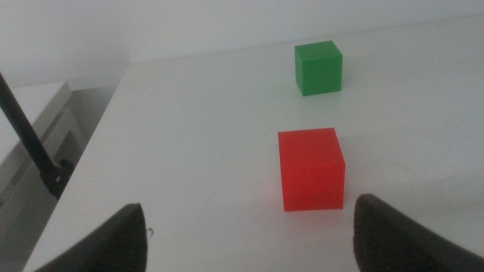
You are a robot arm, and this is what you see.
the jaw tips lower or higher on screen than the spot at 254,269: Higher
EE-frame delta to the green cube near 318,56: Right: 92 mm, up: 13 mm, forward: 333 mm
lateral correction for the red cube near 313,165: Right
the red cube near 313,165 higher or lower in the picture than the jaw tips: Higher
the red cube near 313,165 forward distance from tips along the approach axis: 140 mm
